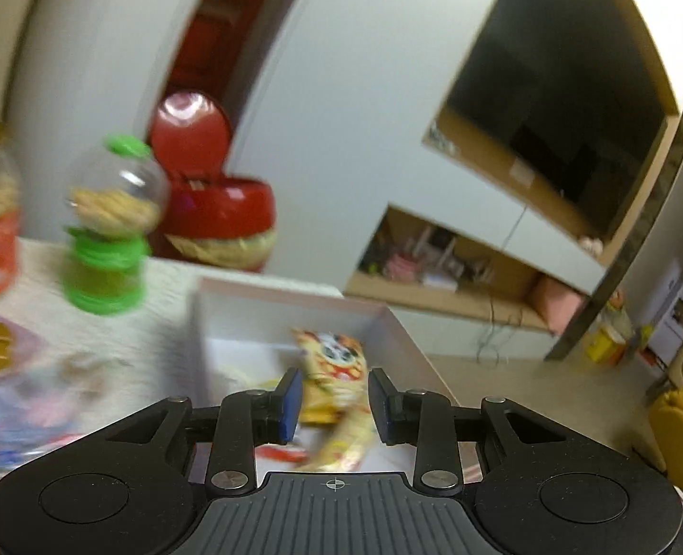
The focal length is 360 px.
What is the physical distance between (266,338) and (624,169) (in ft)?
7.200

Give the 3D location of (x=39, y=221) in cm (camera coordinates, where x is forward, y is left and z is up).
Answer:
(50.7, 58.9, 11.8)

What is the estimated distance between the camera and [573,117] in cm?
122.4

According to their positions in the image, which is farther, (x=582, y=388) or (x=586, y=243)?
(x=582, y=388)

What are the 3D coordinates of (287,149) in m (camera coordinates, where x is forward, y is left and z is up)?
(0.805, 0.127, 0.304)

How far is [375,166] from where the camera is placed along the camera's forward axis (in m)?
0.908

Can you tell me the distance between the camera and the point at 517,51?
0.973m

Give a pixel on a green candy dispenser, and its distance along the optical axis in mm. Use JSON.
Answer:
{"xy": [109, 233], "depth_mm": 251}

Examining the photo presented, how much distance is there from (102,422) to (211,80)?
997 mm

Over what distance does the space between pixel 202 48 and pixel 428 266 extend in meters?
1.224

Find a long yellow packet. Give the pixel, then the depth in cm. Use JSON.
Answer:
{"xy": [343, 443], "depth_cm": 24.1}

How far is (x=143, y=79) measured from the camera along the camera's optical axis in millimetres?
512

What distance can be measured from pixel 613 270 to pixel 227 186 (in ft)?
7.490

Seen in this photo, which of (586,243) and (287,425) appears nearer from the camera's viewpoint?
(287,425)

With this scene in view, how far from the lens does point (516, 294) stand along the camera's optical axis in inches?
76.58

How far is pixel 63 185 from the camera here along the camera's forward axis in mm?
504

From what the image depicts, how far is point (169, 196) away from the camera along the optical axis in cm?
57.9

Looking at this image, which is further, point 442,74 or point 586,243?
point 586,243

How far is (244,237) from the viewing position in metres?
0.623
